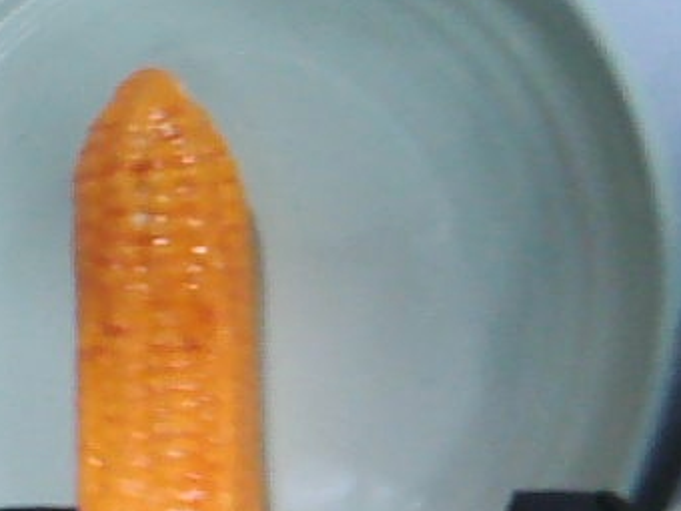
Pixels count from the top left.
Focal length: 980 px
(1) How far is the surface at (141, 347) from me, looking through this camera?
Solution: It's roughly 7.5 inches from the lens.
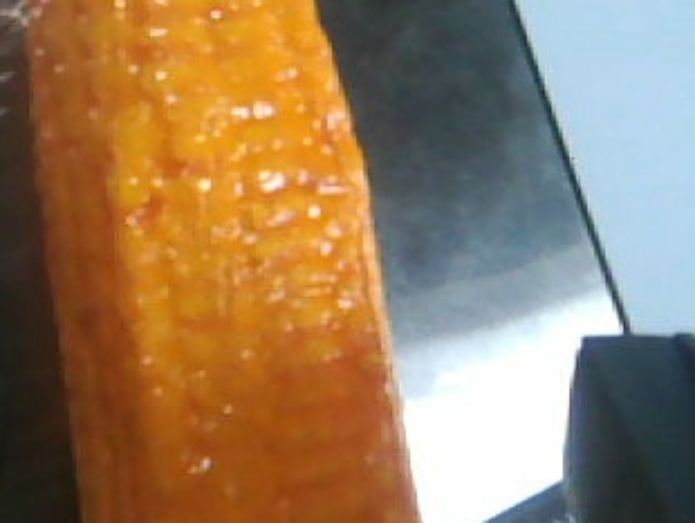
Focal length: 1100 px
(2) How far is the surface at (400, 81) from me, looking through this camera?
Solution: It's roughly 6.9 inches from the lens.
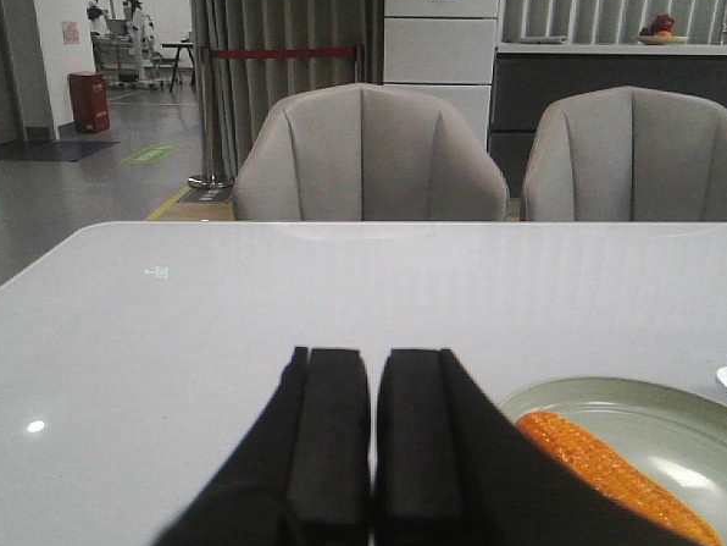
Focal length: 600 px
(3) How far is the surface at (475, 418) from me, looking through this camera?
Solution: It's roughly 3.5 inches from the lens.
